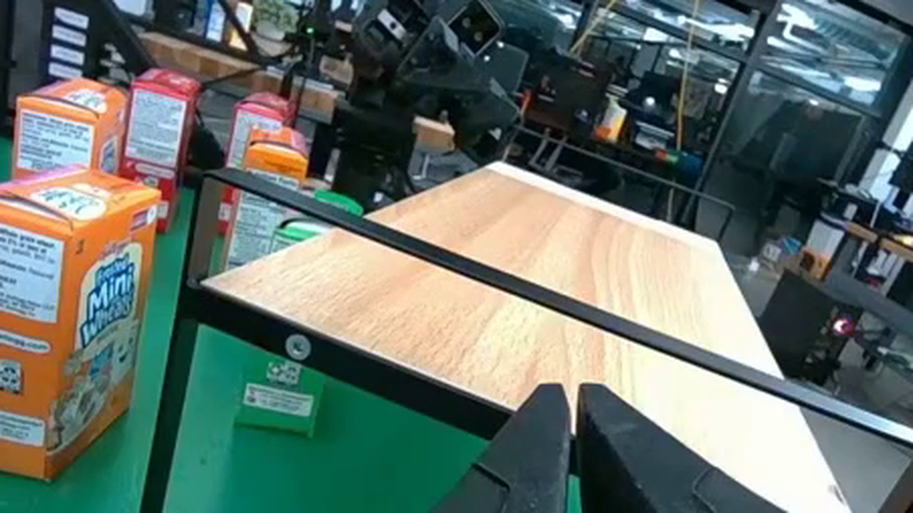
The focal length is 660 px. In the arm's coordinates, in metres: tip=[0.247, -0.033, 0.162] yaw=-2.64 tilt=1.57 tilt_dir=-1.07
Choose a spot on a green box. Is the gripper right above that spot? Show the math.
Green box: pixel (279, 404)
Where the gripper would land: below the image
Error right in the image ≈ -0.093 m
Error up in the image ≈ 0.222 m
Image right, in the arm's axes = (cos(yaw), sin(yaw)) = (cos(-2.64), sin(-2.64)) = (-0.877, -0.481)
Image up, in the arm's axes = (-sin(yaw), cos(yaw)) = (0.481, -0.877)
Move = error right · image right + error up · image up = -0.093 · (-0.877, -0.481) + 0.222 · (0.481, -0.877) = (0.188, -0.150) m
Target = tip + move = (0.247, -0.033) + (0.188, -0.150) = (0.435, -0.183) m
Distance to move = √(0.188² + (-0.150)²) = 0.241 m
Lined up (within 0.02 m)? 0.241 ≥ 0.02, so no
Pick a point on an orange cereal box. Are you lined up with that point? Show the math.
Orange cereal box: pixel (275, 156)
Where the gripper would land: below the image
Error right in the image ≈ -0.176 m
Error up in the image ≈ 0.395 m
Image right, in the arm's axes = (cos(yaw), sin(yaw)) = (cos(-2.64), sin(-2.64)) = (-0.877, -0.481)
Image up, in the arm's axes = (-sin(yaw), cos(yaw)) = (0.481, -0.877)
Move = error right · image right + error up · image up = -0.176 · (-0.877, -0.481) + 0.395 · (0.481, -0.877) = (0.344, -0.262) m
Target = tip + move = (0.247, -0.033) + (0.344, -0.262) = (0.591, -0.295) m
Distance to move = √(0.344² + (-0.262)²) = 0.432 m
Lined up (within 0.02 m)? 0.432 ≥ 0.02, so no
